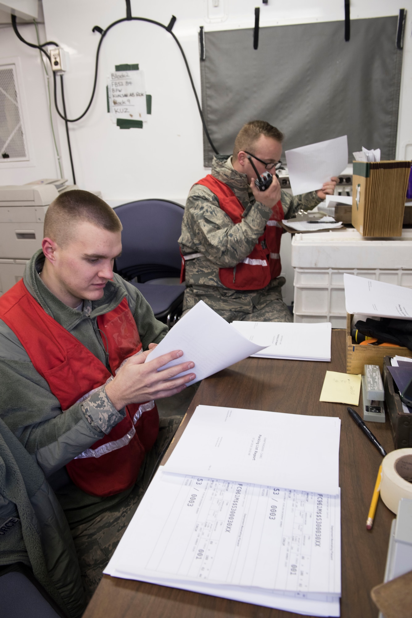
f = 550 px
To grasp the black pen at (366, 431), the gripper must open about 0.9 centimeters.
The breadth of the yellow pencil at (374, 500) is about 0.7 centimeters.
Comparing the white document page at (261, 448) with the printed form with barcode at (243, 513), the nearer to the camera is the printed form with barcode.
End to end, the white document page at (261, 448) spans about 24.3 centimeters.
